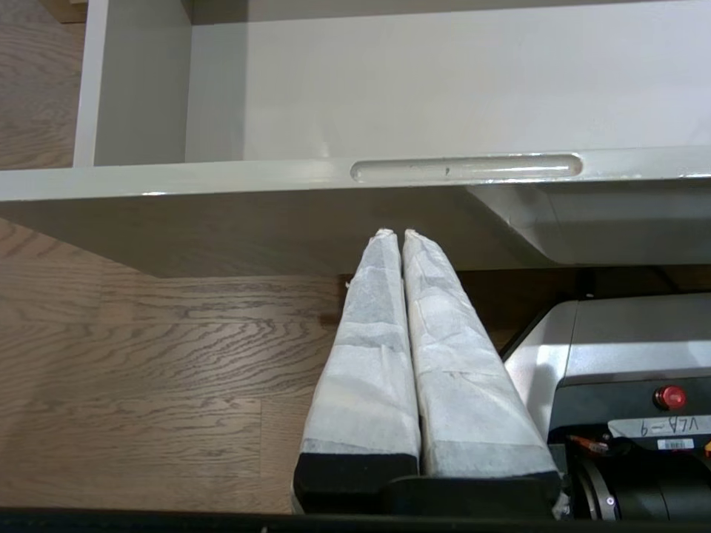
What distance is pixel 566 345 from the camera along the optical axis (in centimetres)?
58.8

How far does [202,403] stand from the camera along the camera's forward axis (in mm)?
835

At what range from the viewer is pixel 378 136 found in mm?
500

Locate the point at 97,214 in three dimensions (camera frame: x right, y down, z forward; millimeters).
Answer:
(-161, -32, 300)

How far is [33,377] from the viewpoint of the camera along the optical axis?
0.87 metres

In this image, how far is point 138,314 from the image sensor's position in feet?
2.88

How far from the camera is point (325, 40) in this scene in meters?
0.53

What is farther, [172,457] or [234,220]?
[172,457]

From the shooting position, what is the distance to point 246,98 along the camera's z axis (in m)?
0.52

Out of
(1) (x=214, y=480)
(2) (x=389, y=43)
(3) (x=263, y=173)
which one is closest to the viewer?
(3) (x=263, y=173)

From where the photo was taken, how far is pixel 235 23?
537 millimetres

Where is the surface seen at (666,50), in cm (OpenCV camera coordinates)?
(32.5, -22.6, 50.3)

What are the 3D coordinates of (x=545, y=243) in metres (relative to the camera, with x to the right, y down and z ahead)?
(0.147, -0.017, 0.373)

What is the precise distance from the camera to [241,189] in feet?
0.88

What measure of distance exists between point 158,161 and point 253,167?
8.45 inches

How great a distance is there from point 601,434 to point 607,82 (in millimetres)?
401

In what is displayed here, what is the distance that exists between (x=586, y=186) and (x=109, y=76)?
1.112 ft

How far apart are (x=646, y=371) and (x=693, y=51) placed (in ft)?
1.18

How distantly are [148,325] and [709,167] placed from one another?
850mm

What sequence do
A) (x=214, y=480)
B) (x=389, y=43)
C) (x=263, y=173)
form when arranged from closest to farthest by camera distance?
(x=263, y=173)
(x=389, y=43)
(x=214, y=480)

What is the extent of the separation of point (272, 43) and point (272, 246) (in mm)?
276

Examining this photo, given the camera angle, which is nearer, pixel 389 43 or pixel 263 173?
pixel 263 173
